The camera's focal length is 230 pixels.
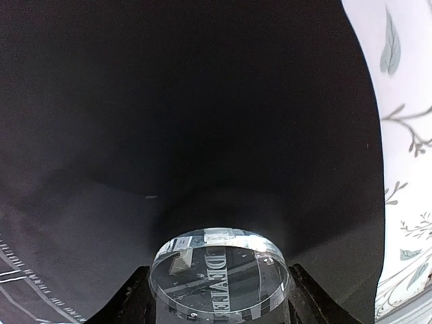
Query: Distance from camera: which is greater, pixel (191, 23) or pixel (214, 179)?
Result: pixel (214, 179)
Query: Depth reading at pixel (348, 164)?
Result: 8.1 centimetres
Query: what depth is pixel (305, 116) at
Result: 7.4 centimetres
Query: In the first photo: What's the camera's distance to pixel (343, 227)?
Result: 9.4 centimetres
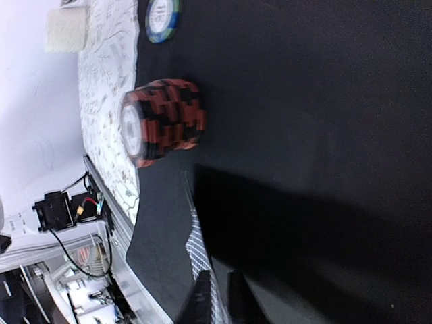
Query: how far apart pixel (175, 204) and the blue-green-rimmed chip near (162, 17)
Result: 12.7 centimetres
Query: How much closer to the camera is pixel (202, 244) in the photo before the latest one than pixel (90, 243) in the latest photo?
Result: 62.4 centimetres
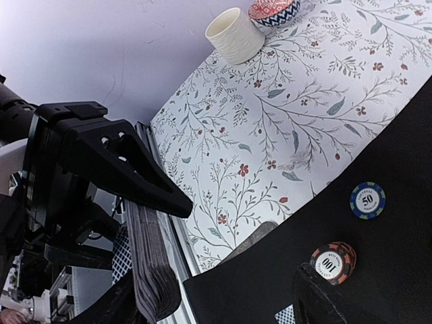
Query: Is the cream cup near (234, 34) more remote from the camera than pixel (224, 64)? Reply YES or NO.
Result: NO
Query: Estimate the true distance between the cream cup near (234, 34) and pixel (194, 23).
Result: 22.3 centimetres
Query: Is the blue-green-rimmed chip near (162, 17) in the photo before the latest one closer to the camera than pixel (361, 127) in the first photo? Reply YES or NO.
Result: NO
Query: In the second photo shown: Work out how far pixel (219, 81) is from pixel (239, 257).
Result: 9.0 centimetres
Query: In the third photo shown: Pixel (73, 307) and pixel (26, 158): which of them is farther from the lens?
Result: pixel (73, 307)
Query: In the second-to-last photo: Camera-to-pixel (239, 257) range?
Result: 11.6 centimetres
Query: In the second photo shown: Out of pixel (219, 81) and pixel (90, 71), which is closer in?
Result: pixel (219, 81)
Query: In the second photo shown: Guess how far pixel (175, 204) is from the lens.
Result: 16.0 centimetres
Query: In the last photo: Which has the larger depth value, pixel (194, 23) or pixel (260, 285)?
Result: pixel (194, 23)
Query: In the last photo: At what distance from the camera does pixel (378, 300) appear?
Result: 15.3 centimetres
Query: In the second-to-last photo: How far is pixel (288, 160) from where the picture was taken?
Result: 8.1 centimetres
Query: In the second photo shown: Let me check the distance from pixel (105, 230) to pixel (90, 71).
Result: 42.7 centimetres
